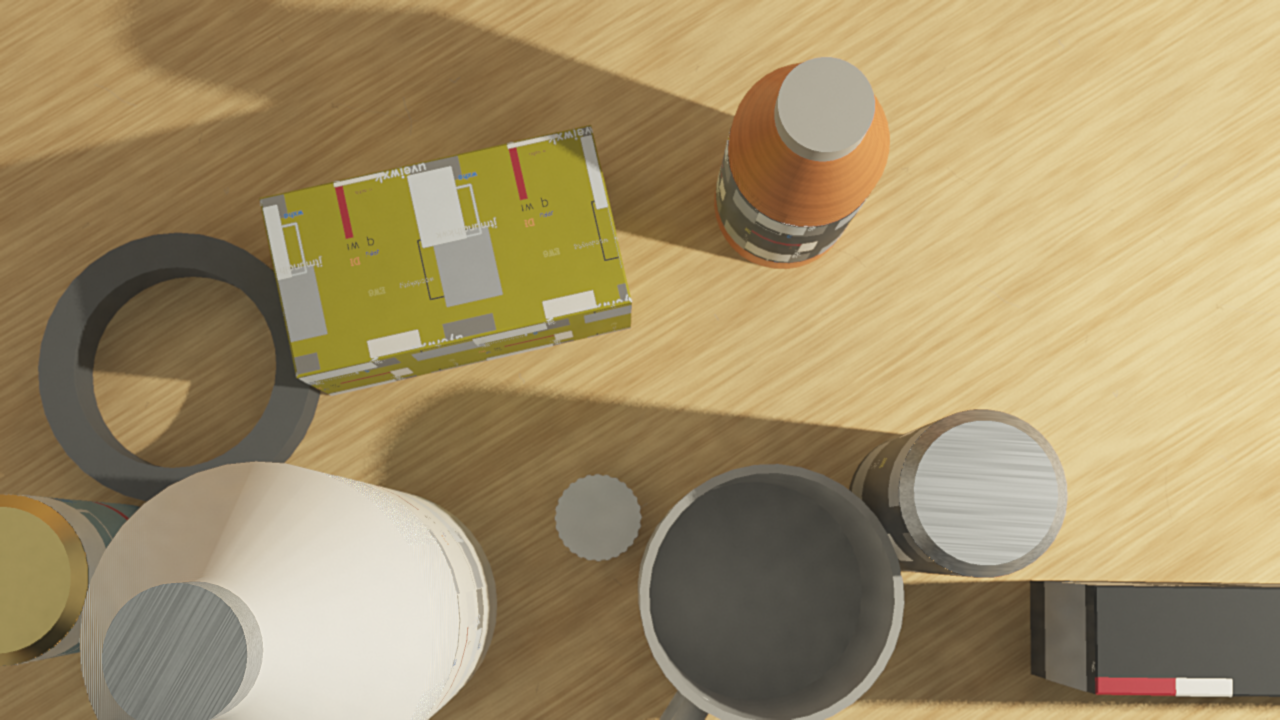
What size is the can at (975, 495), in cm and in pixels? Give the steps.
Real size ≈ 6.3 cm
Opposite edges: (886, 532), (1059, 462)
Size in pixels = √((1059 - 886)² + (532 - 462)²) = 187 px
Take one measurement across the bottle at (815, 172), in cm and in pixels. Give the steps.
Real size ≈ 5.1 cm
Opposite edges: (733, 119), (863, 203)
Size in pixels = √((863 - 733)² + (203 - 119)²) = 155 px
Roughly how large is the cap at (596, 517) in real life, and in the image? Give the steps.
Real size ≈ 3.1 cm
Opposite edges: (556, 522), (639, 512)
Size in pixels = √((639 - 556)² + (522 - 512)²) = 84 px
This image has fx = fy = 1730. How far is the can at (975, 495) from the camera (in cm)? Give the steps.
Depth = focal length × real size / size in pixels = 1730 × 6.3 / 187 = 58.3 cm
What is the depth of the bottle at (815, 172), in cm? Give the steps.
Depth = focal length × real size / size in pixels = 1730 × 5.1 / 155 = 56.9 cm
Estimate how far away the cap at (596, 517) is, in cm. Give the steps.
Depth = focal length × real size / size in pixels = 1730 × 3.1 / 84 = 63.8 cm
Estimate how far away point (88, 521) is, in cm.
56.2
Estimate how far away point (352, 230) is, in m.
0.607
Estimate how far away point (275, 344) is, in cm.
65.3
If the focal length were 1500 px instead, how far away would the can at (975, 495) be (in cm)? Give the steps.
Depth = focal length × real size / size in pixels = 1500 × 6.3 / 187 = 50.5 cm
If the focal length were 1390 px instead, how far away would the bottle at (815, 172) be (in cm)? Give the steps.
Depth = focal length × real size / size in pixels = 1390 × 5.1 / 155 = 45.7 cm
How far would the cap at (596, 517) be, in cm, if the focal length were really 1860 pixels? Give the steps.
Depth = focal length × real size / size in pixels = 1860 × 3.1 / 84 = 68.6 cm
